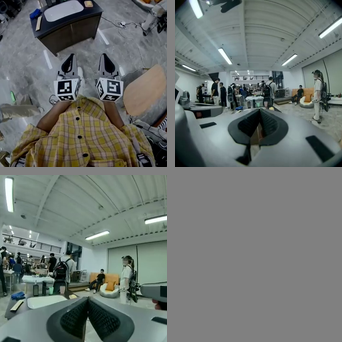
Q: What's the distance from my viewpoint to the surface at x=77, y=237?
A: 13.9 feet
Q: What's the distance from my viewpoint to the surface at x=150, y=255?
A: 9.5 feet
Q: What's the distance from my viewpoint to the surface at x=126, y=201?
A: 5.0 feet
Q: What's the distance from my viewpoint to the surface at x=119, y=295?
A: 10.2 feet
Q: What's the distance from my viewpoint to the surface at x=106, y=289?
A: 10.7 feet
